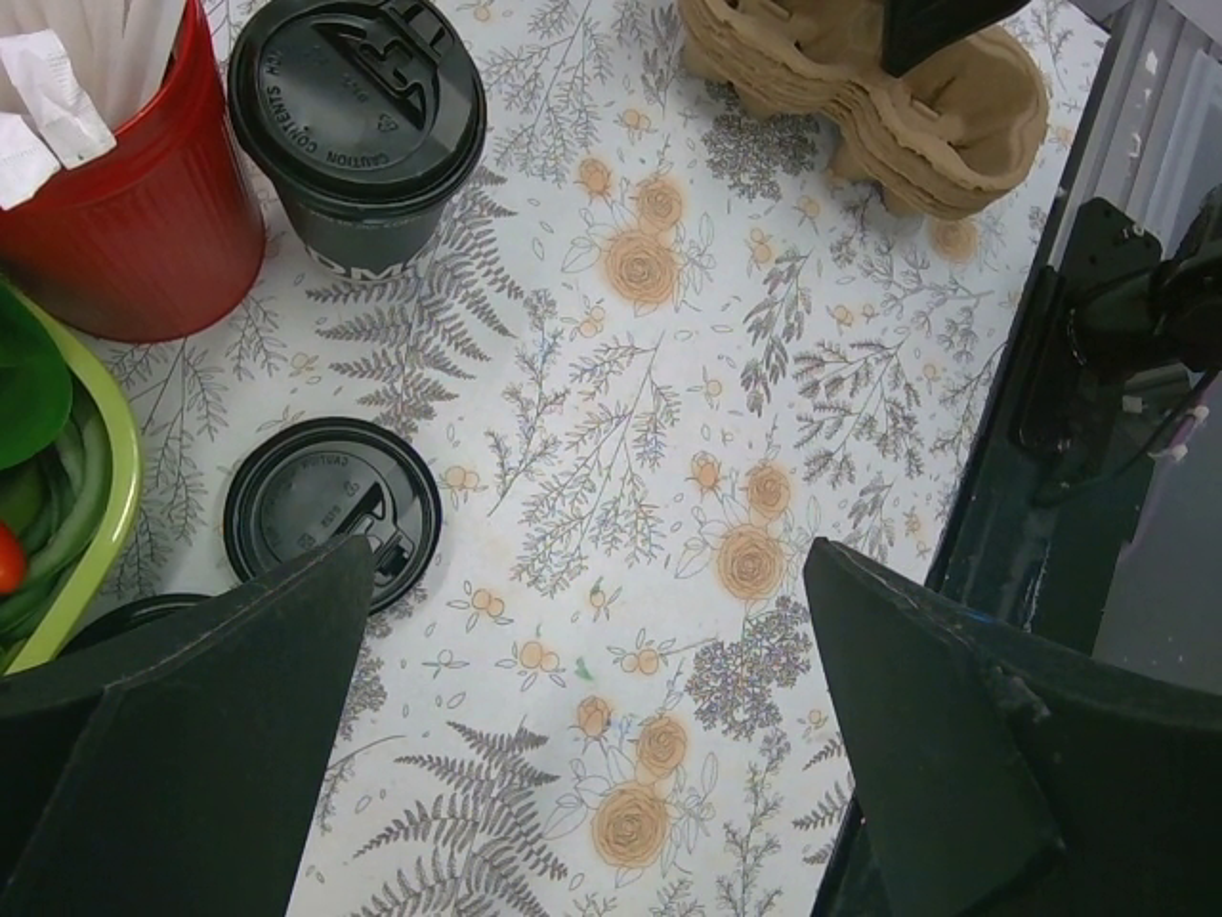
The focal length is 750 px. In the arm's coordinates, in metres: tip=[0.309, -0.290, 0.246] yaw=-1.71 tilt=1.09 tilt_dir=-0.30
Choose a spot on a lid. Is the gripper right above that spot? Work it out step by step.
Lid: at (333, 476)
Where the gripper would land: (454, 586)
Error right in the picture ≈ -0.058 m
Error up in the picture ≈ 0.049 m
Picture right, in the arm's axes = (cos(yaw), sin(yaw)) = (cos(-1.71), sin(-1.71)) = (-0.139, -0.990)
Picture up, in the arm's axes = (-sin(yaw), cos(yaw)) = (0.990, -0.139)
Move = error right × picture right + error up × picture up = -0.058 × (-0.139, -0.990) + 0.049 × (0.990, -0.139) = (0.057, 0.051) m
Goal = tip + move = (0.309, -0.290) + (0.057, 0.051) = (0.366, -0.239) m
Length of the move = √(0.057² + 0.051²) = 0.076 m
Lined up (within 0.02 m)? 0.076 ≥ 0.02, so no
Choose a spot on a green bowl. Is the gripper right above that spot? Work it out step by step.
Green bowl: at (111, 520)
Where the gripper would land: (454, 586)
Error right in the picture ≈ -0.126 m
Error up in the picture ≈ 0.018 m
Picture right, in the arm's axes = (cos(yaw), sin(yaw)) = (cos(-1.71), sin(-1.71)) = (-0.139, -0.990)
Picture up, in the arm's axes = (-sin(yaw), cos(yaw)) = (0.990, -0.139)
Move = error right × picture right + error up × picture up = -0.126 × (-0.139, -0.990) + 0.018 × (0.990, -0.139) = (0.035, 0.122) m
Goal = tip + move = (0.309, -0.290) + (0.035, 0.122) = (0.344, -0.168) m
Length of the move = √(0.035² + 0.122²) = 0.127 m
Lined up (within 0.02 m)? 0.127 ≥ 0.02, so no
